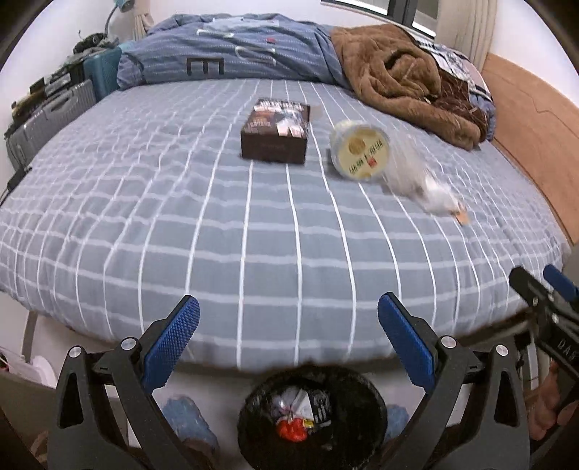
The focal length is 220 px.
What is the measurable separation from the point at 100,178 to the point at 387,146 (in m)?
0.418

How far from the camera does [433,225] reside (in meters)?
0.249

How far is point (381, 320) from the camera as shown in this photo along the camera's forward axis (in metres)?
0.101

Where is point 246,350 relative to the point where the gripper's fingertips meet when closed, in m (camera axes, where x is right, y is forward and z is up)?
(-0.034, 0.034, -0.058)

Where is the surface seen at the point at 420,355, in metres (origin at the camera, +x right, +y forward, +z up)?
(0.049, 0.062, -0.043)

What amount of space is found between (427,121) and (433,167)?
28.9 centimetres

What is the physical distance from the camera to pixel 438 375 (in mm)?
50

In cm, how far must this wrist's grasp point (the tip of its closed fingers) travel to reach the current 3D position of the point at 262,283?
5.7

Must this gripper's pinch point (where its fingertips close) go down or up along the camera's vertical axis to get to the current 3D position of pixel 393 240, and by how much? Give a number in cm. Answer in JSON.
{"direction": "up", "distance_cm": 3.1}

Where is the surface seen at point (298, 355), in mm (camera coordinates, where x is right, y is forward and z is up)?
(9, 169, -100)

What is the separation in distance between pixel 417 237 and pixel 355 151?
0.437 ft

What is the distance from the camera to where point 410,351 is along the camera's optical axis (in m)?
0.069

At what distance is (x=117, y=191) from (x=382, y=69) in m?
0.836

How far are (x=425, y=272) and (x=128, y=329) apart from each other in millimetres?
312

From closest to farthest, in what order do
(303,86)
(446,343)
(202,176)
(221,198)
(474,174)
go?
(446,343) < (221,198) < (202,176) < (474,174) < (303,86)

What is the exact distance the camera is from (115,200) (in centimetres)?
21.9

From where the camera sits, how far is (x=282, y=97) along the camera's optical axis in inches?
21.56

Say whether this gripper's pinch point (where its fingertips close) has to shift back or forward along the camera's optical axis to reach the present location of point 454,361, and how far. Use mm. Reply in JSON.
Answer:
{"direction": "back", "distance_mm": 79}

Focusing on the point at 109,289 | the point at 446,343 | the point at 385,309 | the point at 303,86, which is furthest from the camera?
the point at 303,86

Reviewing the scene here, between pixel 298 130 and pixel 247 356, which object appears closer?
pixel 247 356

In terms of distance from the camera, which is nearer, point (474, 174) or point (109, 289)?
point (109, 289)

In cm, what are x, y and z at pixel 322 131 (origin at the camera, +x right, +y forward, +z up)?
(6.6, 38.5, 20.0)

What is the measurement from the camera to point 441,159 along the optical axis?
1.344ft

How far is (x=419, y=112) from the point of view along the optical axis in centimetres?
52.0

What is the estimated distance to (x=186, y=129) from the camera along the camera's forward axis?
0.347m

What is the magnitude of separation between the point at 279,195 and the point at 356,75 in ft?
2.275
